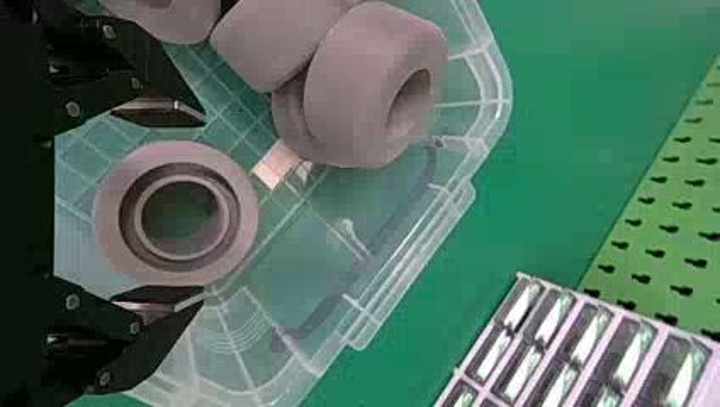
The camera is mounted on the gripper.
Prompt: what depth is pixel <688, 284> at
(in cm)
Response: 51.5cm.

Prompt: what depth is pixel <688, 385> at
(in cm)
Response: 33.2cm.

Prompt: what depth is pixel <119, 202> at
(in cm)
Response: 21.6cm.

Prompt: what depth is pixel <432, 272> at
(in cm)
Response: 44.2cm.

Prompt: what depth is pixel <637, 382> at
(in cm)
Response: 35.6cm.

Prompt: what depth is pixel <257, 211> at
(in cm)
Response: 26.3cm.

